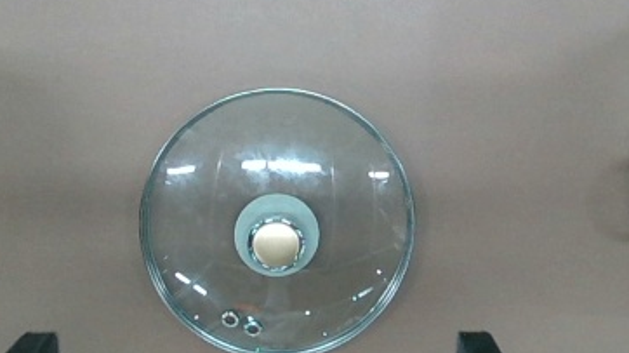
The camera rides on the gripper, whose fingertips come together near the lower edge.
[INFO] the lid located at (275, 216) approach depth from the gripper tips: 0.377 m
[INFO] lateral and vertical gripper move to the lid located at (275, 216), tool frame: left 0.012 m, down 0.071 m
